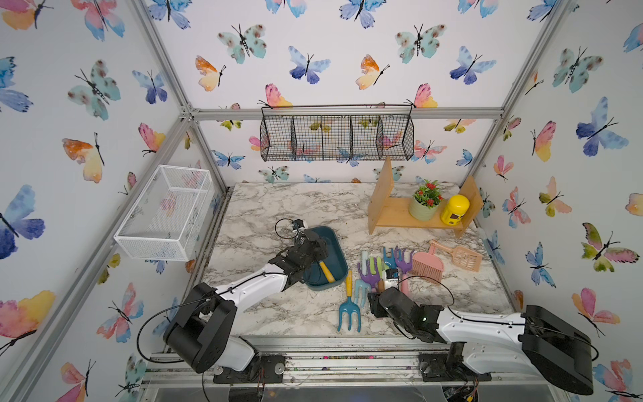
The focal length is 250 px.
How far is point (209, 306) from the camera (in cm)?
48.2
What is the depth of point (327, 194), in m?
1.21
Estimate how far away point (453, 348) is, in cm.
68.0
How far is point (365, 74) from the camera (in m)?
0.88
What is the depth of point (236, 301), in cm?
47.0
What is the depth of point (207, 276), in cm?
94.8
